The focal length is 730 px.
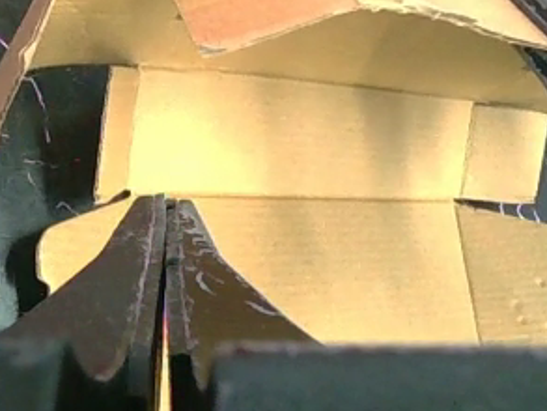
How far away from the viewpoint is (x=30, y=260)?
244 mm

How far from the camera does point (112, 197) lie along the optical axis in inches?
10.31

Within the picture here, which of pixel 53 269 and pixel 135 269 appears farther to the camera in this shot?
pixel 53 269

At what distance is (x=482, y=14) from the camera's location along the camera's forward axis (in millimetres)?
198

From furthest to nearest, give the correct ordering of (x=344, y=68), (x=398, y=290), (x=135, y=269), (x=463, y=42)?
(x=398, y=290), (x=344, y=68), (x=463, y=42), (x=135, y=269)

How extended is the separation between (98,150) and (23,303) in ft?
0.204

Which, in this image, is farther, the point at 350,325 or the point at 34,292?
the point at 350,325

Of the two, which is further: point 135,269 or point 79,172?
point 79,172

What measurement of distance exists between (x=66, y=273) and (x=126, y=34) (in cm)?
8.4

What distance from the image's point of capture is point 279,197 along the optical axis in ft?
0.969

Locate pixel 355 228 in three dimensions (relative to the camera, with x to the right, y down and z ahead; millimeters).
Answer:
(33, 9, 310)

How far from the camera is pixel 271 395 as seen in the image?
3.3 centimetres

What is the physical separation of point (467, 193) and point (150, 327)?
0.897 ft

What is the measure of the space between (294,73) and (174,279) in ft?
0.633

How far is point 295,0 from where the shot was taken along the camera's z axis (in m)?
0.165

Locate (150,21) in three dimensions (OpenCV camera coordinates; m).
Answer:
(-0.037, -0.056, 0.215)

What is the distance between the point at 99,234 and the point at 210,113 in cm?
6.1

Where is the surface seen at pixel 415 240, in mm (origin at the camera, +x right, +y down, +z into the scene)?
(59, 14, 323)

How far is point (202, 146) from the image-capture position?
27.4 cm

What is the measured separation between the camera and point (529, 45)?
20.4 cm

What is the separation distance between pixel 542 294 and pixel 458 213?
0.153 feet

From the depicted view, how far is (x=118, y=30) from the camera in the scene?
8.48 inches

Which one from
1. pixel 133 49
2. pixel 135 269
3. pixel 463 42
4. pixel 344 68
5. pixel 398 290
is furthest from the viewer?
pixel 398 290
